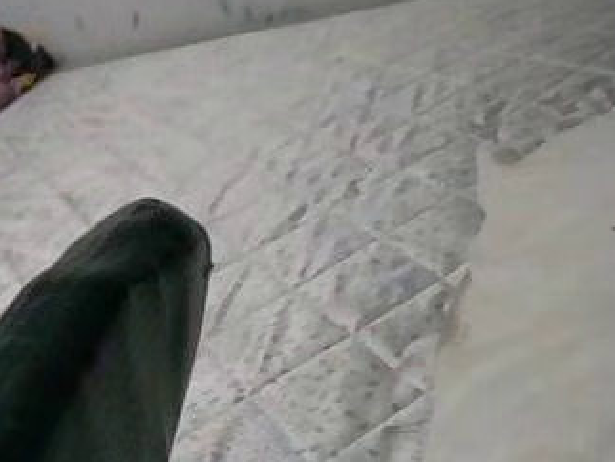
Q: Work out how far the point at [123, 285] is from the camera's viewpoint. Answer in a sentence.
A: The camera is 3.1 inches from the point at [123, 285].
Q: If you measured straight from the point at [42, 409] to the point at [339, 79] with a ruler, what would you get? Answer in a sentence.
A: It comes to 43.3 inches.
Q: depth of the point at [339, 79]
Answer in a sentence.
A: It's 44.8 inches away.
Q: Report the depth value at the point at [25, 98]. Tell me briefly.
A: Looks like 60.9 inches.
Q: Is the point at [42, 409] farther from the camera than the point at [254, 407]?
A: no
